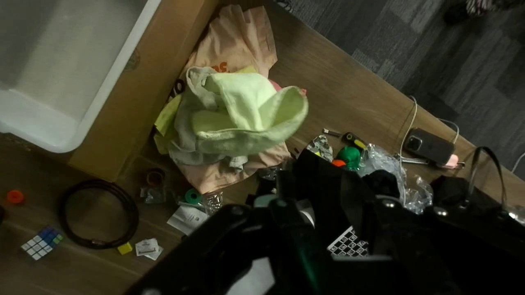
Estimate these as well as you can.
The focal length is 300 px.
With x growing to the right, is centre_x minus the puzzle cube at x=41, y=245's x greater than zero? Yes
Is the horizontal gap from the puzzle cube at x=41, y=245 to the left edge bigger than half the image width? No
